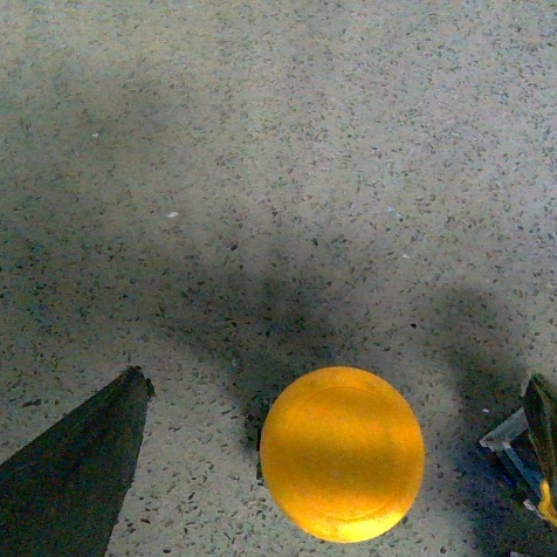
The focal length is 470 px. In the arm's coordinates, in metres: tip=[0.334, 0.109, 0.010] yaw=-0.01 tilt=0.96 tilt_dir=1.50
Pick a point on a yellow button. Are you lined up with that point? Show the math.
Yellow button: pixel (341, 455)
Spot straight below the gripper: (323, 394)
Error right in the image ≈ 0.004 m
Error up in the image ≈ -0.013 m
Image right, in the arm's axes = (cos(yaw), sin(yaw)) = (cos(-0.01), sin(-0.01)) = (1.000, -0.010)
Image up, in the arm's axes = (-sin(yaw), cos(yaw)) = (0.010, 1.000)
Move = error right × image right + error up × image up = 0.004 × (1.000, -0.010) + (-0.013) × (0.010, 1.000) = (0.004, -0.013) m
Target = tip + move = (0.334, 0.109) + (0.004, -0.013) = (0.338, 0.096) m
Distance to move = √(0.004² + (-0.013)²) = 0.014 m
Lined up (within 0.02 m)? 0.014 < 0.02, so yes
